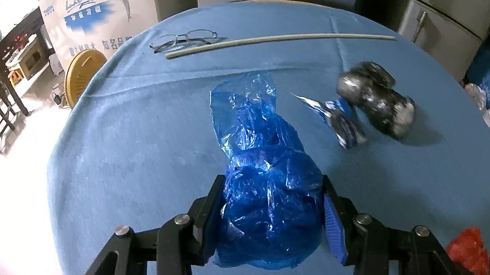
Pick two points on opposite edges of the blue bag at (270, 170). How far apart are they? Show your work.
Actual span ~ 4.9 cm
Edge pixels: (225, 171), (320, 170)
Span in the image = sqrt((320 - 225)**2 + (171 - 170)**2) = 95 px
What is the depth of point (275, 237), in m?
0.08
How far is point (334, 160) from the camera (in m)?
0.21
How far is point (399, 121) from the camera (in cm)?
21.2
